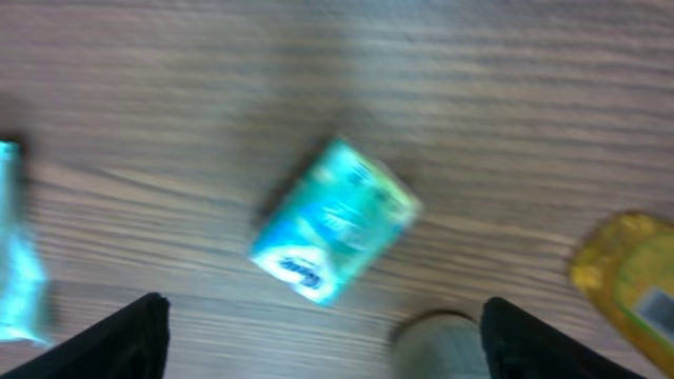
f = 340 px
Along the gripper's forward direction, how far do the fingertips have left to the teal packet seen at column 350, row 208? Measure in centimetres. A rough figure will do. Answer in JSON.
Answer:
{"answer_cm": 6}
